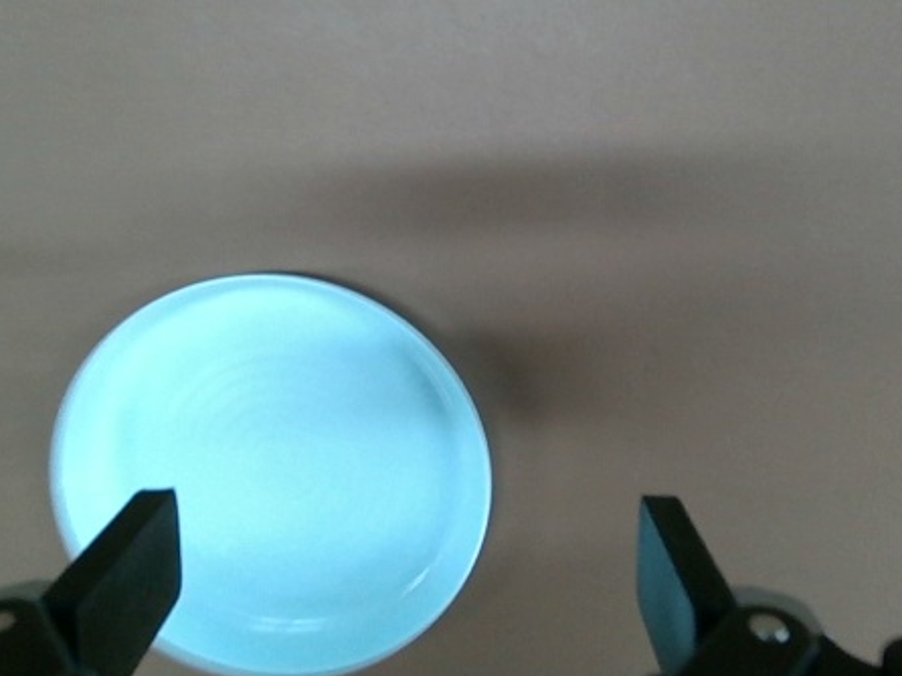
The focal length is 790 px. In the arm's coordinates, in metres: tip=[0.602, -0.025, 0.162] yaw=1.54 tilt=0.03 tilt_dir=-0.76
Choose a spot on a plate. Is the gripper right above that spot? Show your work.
Plate: at (316, 438)
Where the gripper would land: (446, 315)
Gap right in the image: about -0.058 m
Gap up in the image: about -0.054 m
Image right, in the arm's axes = (cos(yaw), sin(yaw)) = (cos(1.54), sin(1.54)) = (0.031, 1.000)
Image up, in the arm's axes = (-sin(yaw), cos(yaw)) = (-1.000, 0.031)
Move = gap right * image right + gap up * image up = -0.058 * (0.031, 1.000) + (-0.054) * (-1.000, 0.031) = (0.052, -0.060) m
New position = tip + move = (0.602, -0.025) + (0.052, -0.060) = (0.654, -0.085) m
Length of the move = sqrt(0.052^2 + (-0.060)^2) = 0.079 m
Lined up (within 0.02 m)? 0.079 >= 0.02, so no
